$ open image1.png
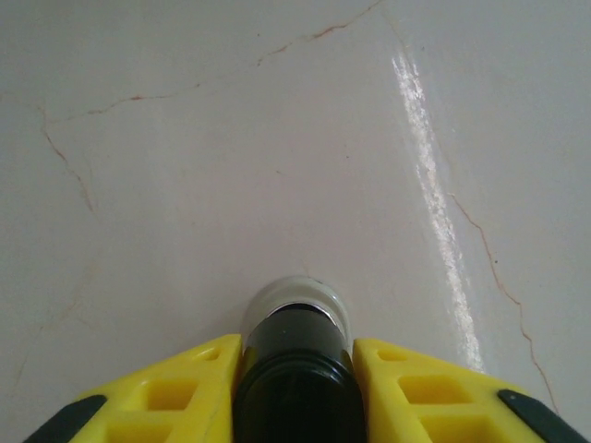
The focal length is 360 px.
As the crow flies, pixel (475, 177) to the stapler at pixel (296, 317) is 91 millimeters.
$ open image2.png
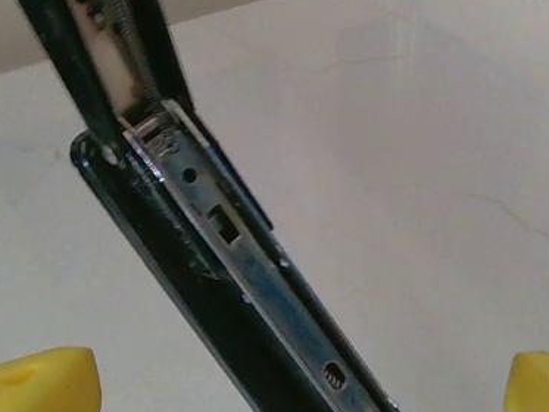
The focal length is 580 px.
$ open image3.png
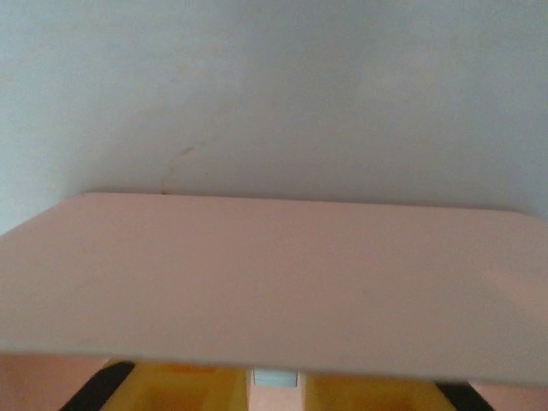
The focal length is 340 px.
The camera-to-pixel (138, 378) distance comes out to 59 millimeters.
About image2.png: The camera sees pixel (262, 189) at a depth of 445 millimeters.
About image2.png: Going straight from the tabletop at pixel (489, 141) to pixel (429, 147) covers 50 millimeters.
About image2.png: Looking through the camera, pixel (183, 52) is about 610 millimeters away.
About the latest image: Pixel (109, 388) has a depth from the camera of 56 millimeters.
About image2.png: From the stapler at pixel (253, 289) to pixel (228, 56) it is 479 millimeters.
